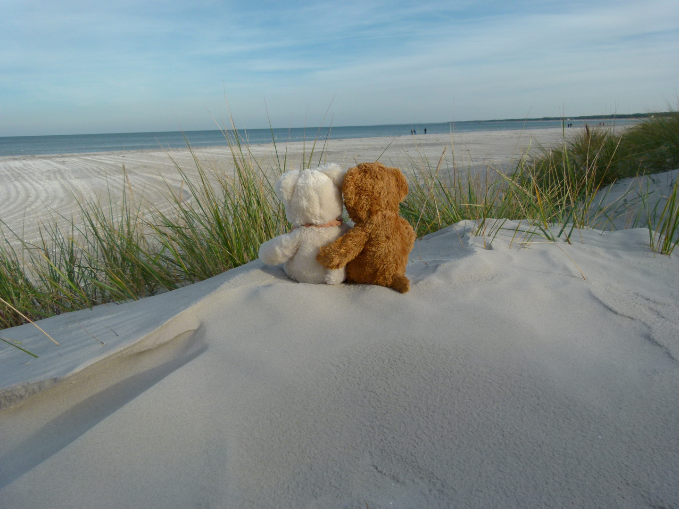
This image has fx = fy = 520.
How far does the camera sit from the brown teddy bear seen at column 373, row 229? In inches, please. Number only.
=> 35.9
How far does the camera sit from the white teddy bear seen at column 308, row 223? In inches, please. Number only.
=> 36.9
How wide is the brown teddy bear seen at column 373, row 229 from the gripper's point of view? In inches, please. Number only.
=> 6.4
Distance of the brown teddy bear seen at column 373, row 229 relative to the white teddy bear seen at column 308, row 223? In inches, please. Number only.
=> 4.6
